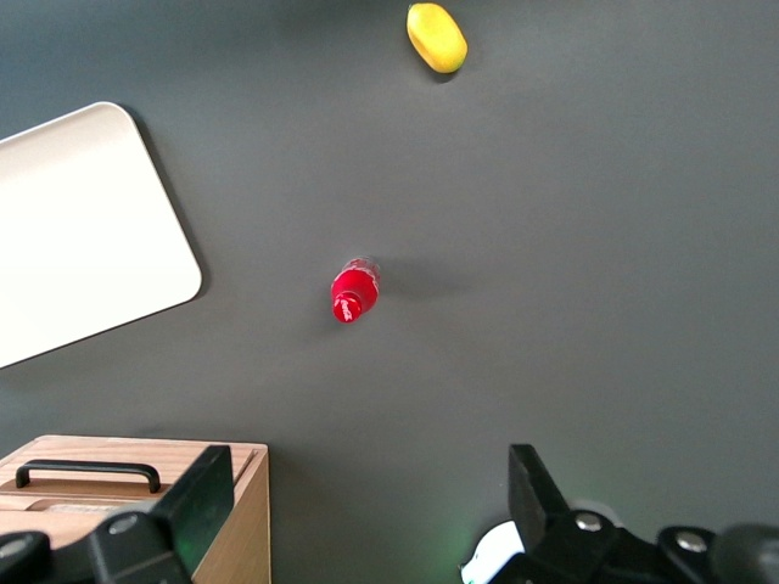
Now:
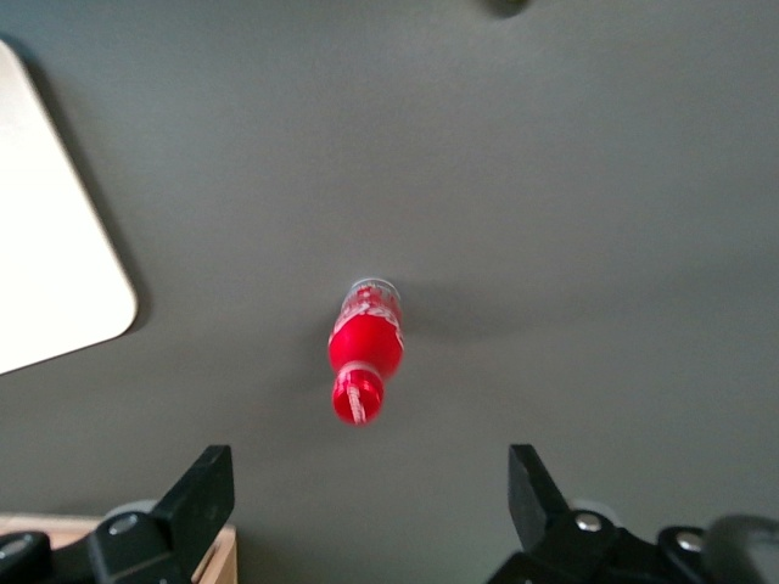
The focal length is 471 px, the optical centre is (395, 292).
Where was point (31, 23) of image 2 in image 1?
[140, 98]
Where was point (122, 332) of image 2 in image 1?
[190, 298]
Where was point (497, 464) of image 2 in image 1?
[454, 389]
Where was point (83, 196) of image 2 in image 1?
[168, 205]
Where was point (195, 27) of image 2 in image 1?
[242, 95]
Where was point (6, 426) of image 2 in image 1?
[109, 368]
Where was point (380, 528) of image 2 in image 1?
[372, 441]
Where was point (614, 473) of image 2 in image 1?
[539, 395]
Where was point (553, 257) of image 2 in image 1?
[483, 238]
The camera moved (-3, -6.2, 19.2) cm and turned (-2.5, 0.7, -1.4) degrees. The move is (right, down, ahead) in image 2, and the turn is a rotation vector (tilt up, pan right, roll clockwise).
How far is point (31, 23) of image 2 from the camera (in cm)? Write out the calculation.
Same point in image 1: (140, 98)
Lens distortion: small
With the camera's turn undone = (140, 98) rotated by (2.5, -0.7, 1.4) degrees = (133, 66)
Shift in x = 133 - 31 = 102 px
Pixels from centre = 133 - 395 = -262 px
Depth = (focal length * move right - pixels from centre * move ahead) / shift = (471 * (-3) - (-262) * 19.2) / 102 = (-1413 - (-5030.4)) / 102 = 3617.4 / 102 = 35.5 cm
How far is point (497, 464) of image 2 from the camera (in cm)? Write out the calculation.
Same point in image 1: (454, 389)
Lens distortion: small
With the camera's turn undone = (454, 389) rotated by (2.5, -0.7, 1.4) degrees = (446, 369)
Shift in y = 369 - 464 = -95 px
Pixels from centre = 369 - 292 = 77 px
Depth = (focal length * move down - pixels from centre * move ahead) / shift = (471 * (-6.2) - 77 * 19.2) / (-95) = (-2920.2 - 1478.4) / (-95) = -4398.6 / (-95) = 46.3 cm
